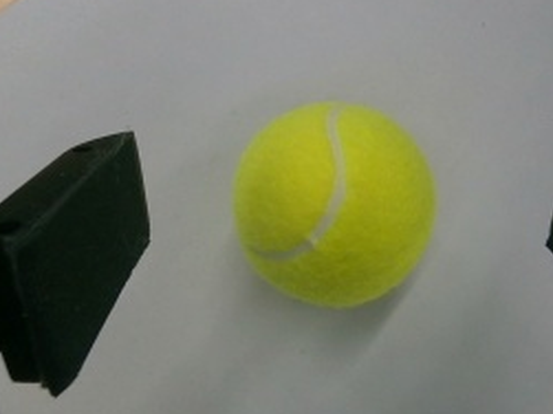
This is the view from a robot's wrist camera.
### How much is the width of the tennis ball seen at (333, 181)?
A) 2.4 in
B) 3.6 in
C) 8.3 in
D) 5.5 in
A

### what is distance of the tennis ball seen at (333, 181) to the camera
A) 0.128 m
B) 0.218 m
A

